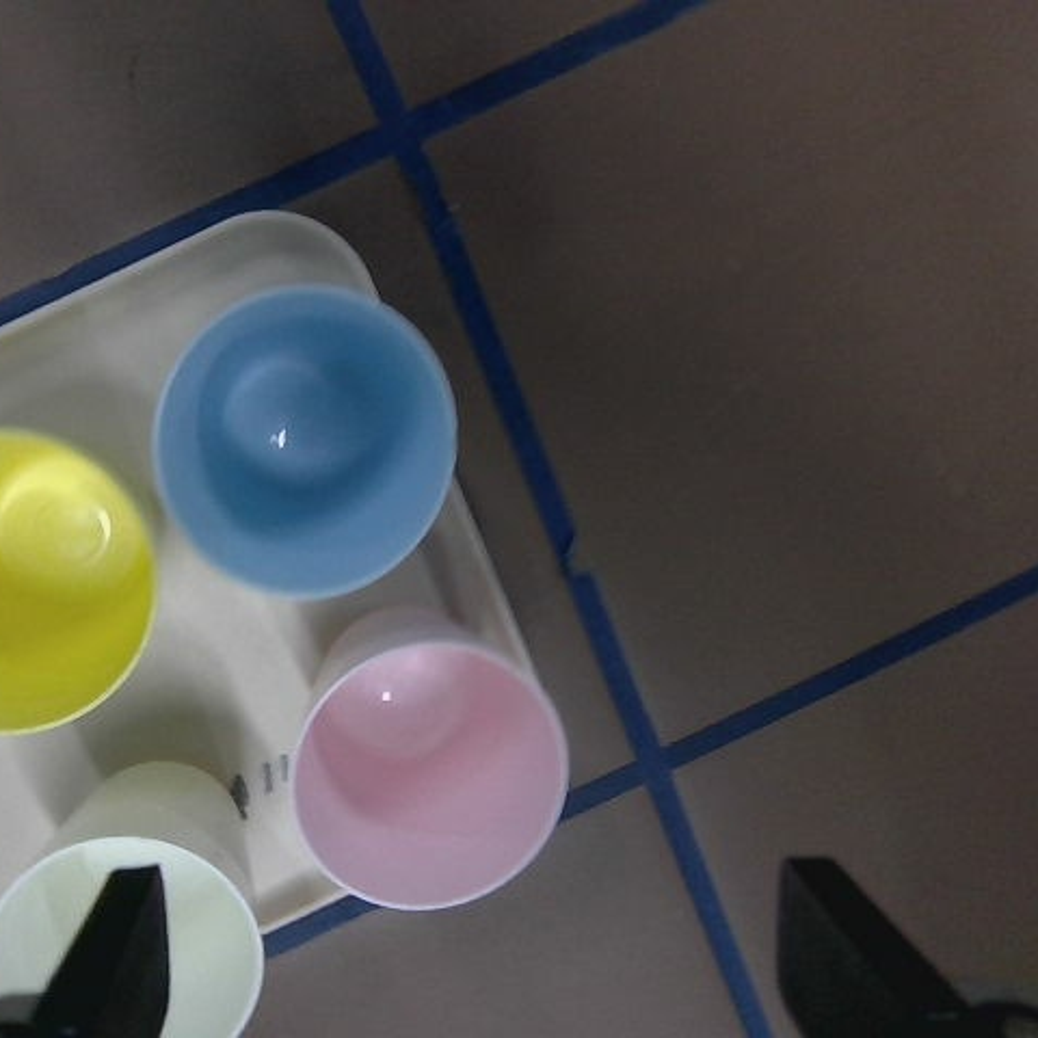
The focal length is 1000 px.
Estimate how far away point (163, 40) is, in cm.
31.2
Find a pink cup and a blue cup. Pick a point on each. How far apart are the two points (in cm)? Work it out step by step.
Pink cup: at (433, 762), depth: about 33.9 cm
Blue cup: at (303, 433), depth: about 33.3 cm
Gap across the image: about 11.9 cm
Depth gap = 33.9 - 33.3 = 0.6 cm
Distance = sqrt(gap across the image^2 + depth gap^2) = sqrt(11.9^2 + 0.6^2) = 11.9 cm
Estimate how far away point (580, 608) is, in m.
0.36
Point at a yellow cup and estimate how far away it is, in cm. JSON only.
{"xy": [1, 571], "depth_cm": 32.6}
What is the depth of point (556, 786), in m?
0.27
